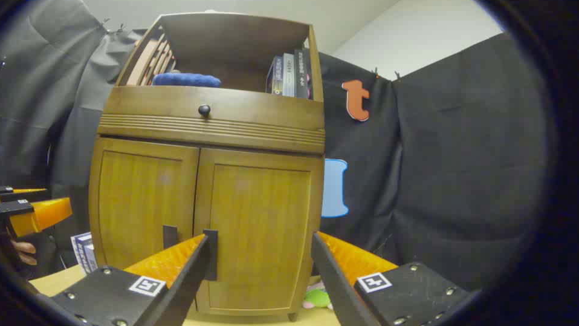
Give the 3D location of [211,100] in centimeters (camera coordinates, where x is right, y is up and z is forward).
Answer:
(-17.1, 16.0, 39.2)

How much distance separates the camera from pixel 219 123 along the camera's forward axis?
38.8 cm

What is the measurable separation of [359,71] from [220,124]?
3.631ft

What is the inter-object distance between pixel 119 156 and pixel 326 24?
8.479 feet

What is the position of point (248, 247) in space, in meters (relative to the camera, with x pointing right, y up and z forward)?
(-0.082, -0.208, 0.376)

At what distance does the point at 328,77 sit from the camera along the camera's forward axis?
39.42 inches

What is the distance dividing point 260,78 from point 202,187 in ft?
2.394

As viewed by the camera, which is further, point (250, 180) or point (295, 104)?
point (295, 104)

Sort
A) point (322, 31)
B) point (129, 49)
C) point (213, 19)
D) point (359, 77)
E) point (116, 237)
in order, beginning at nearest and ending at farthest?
1. point (116, 237)
2. point (213, 19)
3. point (129, 49)
4. point (359, 77)
5. point (322, 31)

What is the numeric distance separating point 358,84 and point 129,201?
1.263 metres

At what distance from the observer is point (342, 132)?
96.7 centimetres

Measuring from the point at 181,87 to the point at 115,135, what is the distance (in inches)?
8.21

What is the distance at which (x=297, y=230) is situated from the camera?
41.2cm

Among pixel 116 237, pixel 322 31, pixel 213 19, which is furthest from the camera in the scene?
pixel 322 31

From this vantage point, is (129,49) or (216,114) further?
(129,49)

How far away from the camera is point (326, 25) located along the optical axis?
5.949 feet

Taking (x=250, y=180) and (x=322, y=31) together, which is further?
(x=322, y=31)

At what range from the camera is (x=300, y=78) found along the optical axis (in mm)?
571

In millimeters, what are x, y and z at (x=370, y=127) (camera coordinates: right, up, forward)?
(466, 216, 1022)

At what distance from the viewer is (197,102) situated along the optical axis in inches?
14.97

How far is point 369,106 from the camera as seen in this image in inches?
41.79

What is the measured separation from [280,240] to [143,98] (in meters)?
0.488

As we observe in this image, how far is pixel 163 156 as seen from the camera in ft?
1.130
